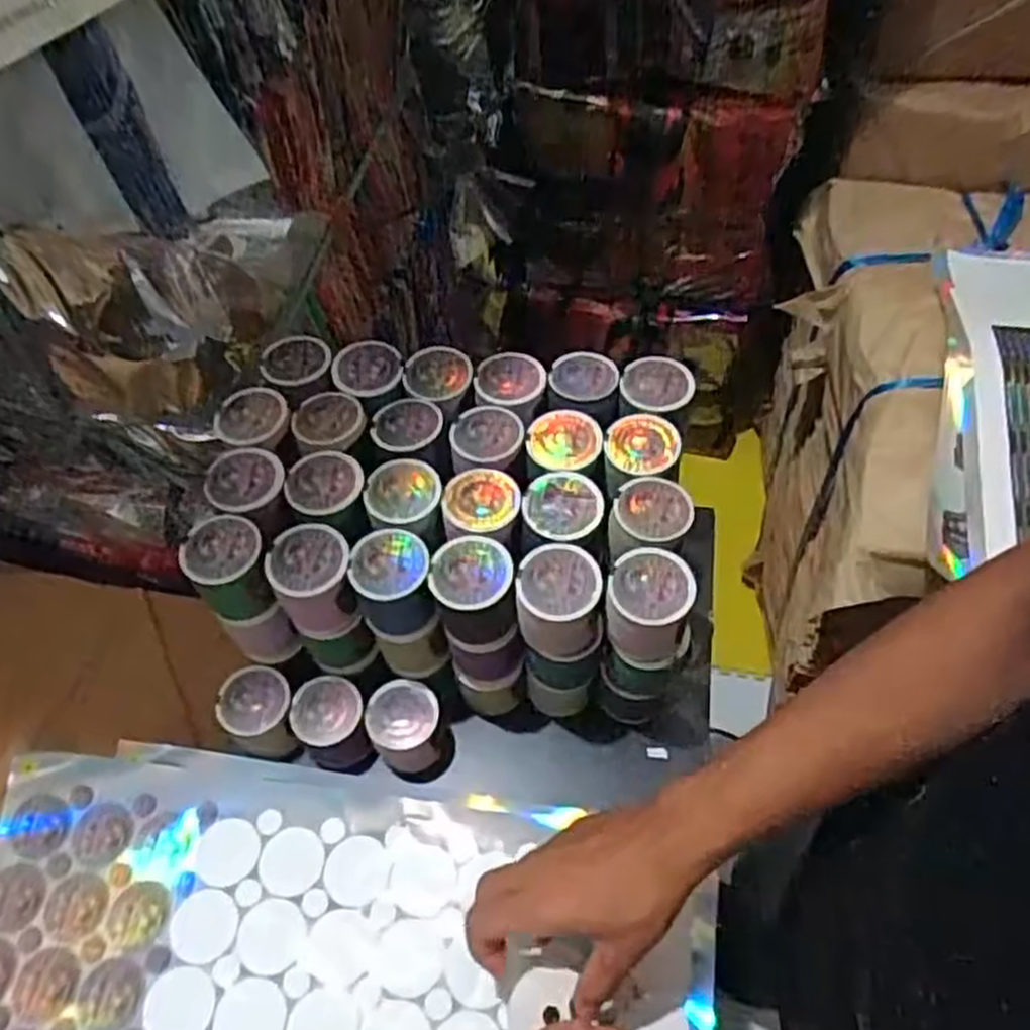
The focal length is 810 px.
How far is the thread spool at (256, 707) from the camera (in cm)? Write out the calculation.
Edges: (258, 664), (258, 758)
Actual size ≈ 7.6 cm
Size in pixels = 758 − 664 = 94 px
Depth = focal length × actual size / size in pixels = 810 × 7.6 / 94 = 65.5 cm
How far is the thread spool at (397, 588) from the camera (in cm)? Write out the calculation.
Edges: (391, 528), (391, 636)
Actual size ≈ 7.7 cm
Size in pixels = 636 − 528 = 108 px
Depth = focal length × actual size / size in pixels = 810 × 7.7 / 108 = 57.8 cm
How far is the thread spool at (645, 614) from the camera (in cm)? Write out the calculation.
Edges: (651, 547), (651, 666)
Actual size ≈ 8.2 cm
Size in pixels = 666 − 547 = 119 px
Depth = focal length × actual size / size in pixels = 810 × 8.2 / 119 = 55.8 cm
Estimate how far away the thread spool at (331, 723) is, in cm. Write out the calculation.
Edges: (331, 675), (331, 771)
Actual size ≈ 7.7 cm
Size in pixels = 771 − 675 = 96 px
Depth = focal length × actual size / size in pixels = 810 × 7.7 / 96 = 65.0 cm
